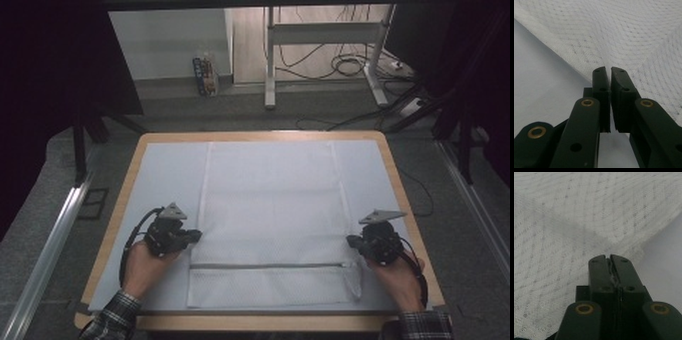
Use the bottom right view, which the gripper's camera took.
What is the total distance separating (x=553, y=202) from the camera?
0.164m

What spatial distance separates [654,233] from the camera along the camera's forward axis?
0.497ft

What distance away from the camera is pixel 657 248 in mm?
149

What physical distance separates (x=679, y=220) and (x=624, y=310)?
0.104 meters

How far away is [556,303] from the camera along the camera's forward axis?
12.8 cm

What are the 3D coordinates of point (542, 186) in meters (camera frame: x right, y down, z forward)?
(-0.044, -0.054, 0.171)

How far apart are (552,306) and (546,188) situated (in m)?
0.094

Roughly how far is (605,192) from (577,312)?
0.121m

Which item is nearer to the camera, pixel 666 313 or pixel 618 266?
pixel 666 313

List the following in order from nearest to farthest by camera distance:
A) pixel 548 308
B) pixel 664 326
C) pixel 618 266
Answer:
1. pixel 664 326
2. pixel 618 266
3. pixel 548 308

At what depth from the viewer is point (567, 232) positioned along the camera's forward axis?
0.157m

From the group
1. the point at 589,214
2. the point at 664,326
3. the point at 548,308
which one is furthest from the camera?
the point at 589,214

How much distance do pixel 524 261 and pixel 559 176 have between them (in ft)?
0.254

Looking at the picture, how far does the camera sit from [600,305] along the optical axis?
80mm

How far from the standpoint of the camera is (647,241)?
0.149 metres

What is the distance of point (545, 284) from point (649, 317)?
0.084 metres

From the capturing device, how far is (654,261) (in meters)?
0.148

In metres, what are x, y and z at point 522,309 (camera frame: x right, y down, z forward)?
(-0.044, 0.031, 0.123)

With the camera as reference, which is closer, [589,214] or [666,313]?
[666,313]

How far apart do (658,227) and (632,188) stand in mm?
40

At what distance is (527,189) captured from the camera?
169 millimetres

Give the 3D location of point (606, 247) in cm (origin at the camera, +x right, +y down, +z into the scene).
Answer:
(0.6, -0.6, 14.6)

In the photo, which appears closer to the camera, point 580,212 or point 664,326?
point 664,326
